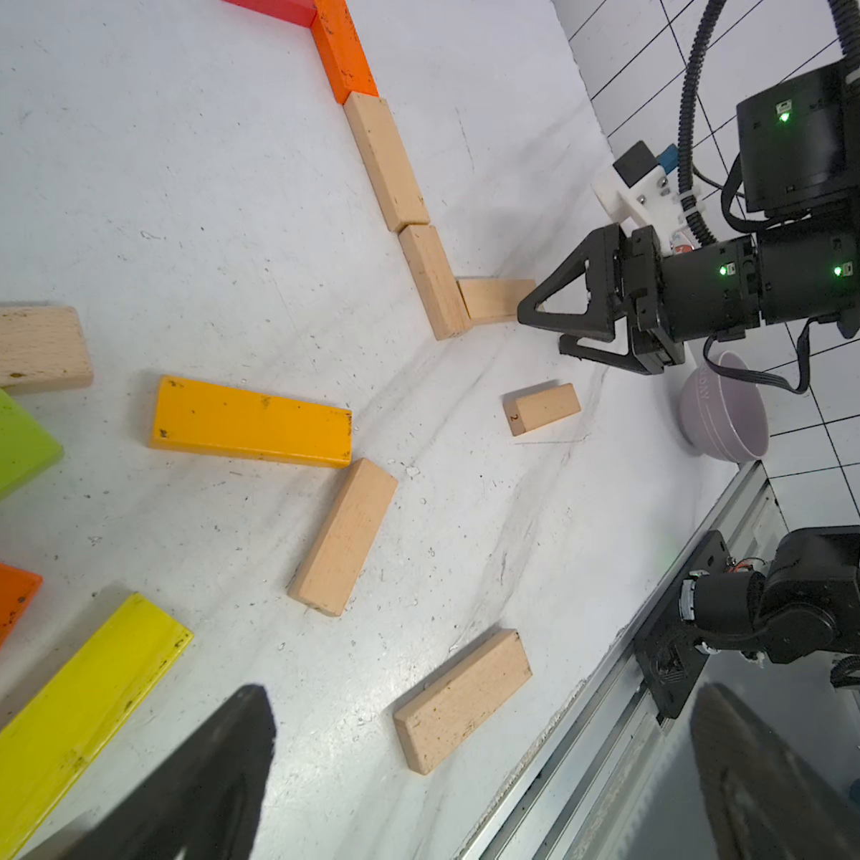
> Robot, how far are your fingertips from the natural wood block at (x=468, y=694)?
198 mm
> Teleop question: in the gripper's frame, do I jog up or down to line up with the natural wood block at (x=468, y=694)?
down
